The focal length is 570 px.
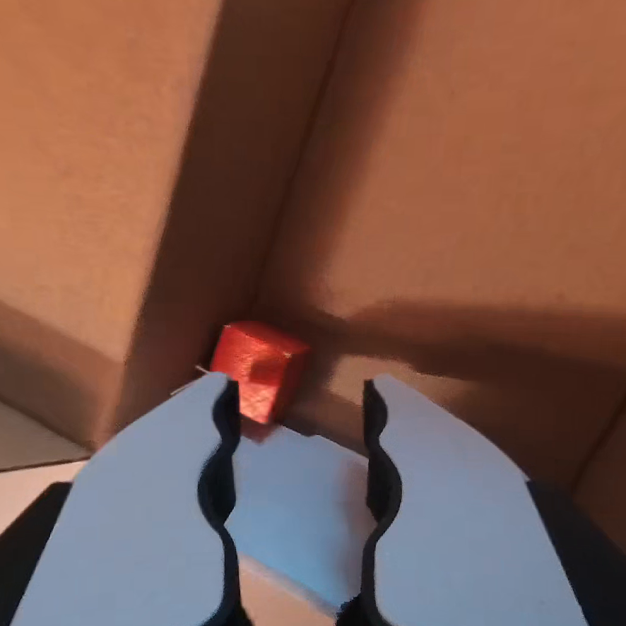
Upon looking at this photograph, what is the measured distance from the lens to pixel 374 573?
0.071 metres

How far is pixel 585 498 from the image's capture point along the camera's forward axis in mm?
138

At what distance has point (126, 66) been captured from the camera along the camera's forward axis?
121mm

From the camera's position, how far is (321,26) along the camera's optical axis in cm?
14.8

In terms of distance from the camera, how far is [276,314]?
16.9 centimetres

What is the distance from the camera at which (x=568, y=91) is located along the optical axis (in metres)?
0.145

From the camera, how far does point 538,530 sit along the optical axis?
0.080 meters

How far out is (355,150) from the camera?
160 millimetres

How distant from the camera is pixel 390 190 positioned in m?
0.157

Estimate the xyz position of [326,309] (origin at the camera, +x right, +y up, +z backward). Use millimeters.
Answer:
(4, -1, -164)
